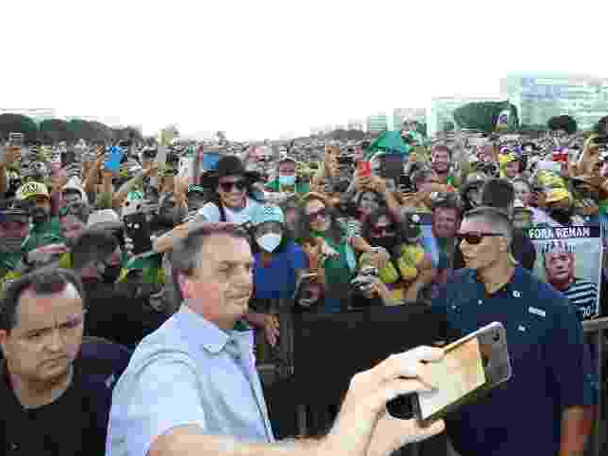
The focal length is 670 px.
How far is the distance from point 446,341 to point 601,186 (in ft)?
16.8

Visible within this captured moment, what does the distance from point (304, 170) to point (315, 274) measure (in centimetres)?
817

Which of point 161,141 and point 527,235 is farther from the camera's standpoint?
point 161,141

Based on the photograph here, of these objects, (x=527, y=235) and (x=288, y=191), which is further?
(x=288, y=191)

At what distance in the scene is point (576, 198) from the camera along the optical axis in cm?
686

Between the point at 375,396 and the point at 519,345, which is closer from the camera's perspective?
the point at 375,396

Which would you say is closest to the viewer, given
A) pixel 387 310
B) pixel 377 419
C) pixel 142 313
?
pixel 377 419

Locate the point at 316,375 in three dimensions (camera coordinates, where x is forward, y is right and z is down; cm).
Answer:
(325, 6, 72)

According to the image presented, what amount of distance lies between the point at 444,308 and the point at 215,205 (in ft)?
8.86

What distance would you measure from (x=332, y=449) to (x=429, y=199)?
221 inches

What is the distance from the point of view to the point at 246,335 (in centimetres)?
224

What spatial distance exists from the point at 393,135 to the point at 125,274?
5865mm

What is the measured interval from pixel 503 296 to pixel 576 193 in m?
4.50

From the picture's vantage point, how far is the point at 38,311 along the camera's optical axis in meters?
2.46

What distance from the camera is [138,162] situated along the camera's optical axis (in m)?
13.0

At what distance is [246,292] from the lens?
2.32 meters

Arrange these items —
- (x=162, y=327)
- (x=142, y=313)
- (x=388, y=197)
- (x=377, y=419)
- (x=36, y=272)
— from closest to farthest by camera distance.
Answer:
(x=377, y=419)
(x=162, y=327)
(x=36, y=272)
(x=142, y=313)
(x=388, y=197)

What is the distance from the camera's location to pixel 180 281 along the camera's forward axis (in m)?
2.35

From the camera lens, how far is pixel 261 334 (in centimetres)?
431

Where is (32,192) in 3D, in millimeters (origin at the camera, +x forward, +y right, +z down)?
(6497, -2619, -344)

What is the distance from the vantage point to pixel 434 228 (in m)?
5.74

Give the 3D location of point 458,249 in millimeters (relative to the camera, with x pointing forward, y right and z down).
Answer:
(4769, 1108, 153)

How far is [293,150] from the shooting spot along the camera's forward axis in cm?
3266
